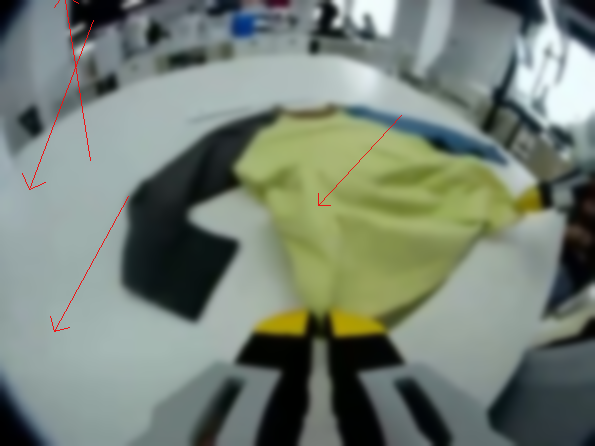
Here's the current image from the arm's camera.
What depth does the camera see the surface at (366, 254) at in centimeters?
Around 15.1 centimeters
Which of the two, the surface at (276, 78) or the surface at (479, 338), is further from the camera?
The surface at (276, 78)
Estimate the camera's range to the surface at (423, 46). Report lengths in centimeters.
Around 262.4 centimeters
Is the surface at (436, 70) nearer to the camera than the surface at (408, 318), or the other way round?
The surface at (408, 318)
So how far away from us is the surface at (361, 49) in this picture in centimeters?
Around 207.8 centimeters
